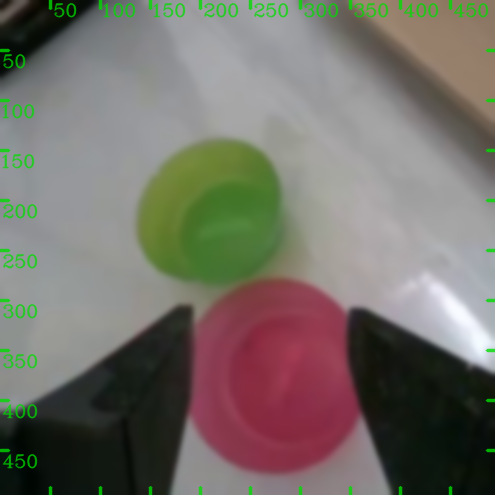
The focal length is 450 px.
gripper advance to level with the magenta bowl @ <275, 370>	174 mm
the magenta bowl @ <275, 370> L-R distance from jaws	23 mm to the right
